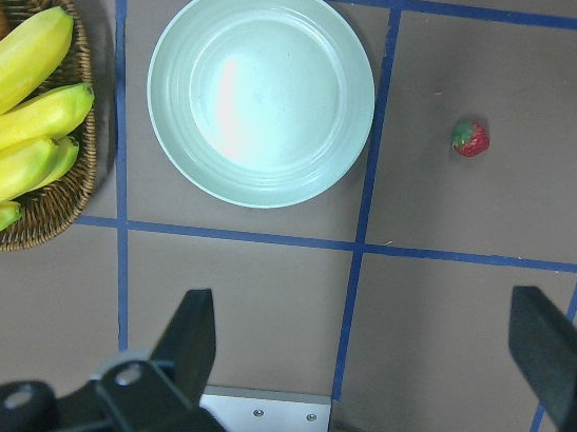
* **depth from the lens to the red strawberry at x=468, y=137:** 43.9 cm
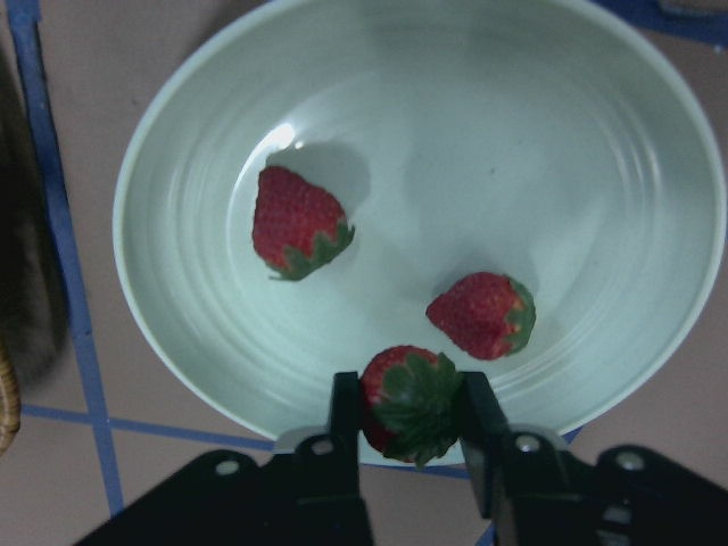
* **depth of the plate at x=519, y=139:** 16.4 cm
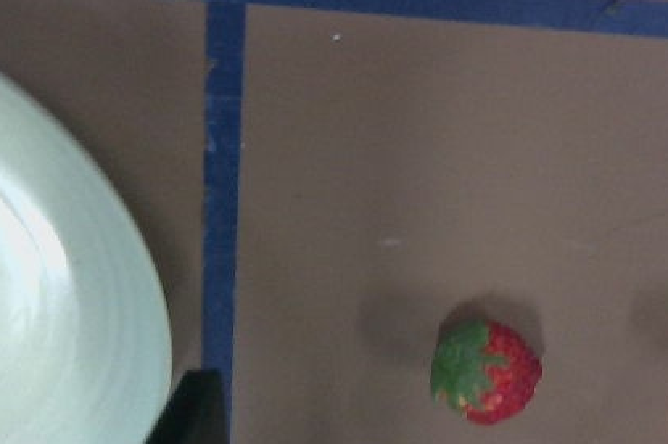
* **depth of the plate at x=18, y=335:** 22.0 cm
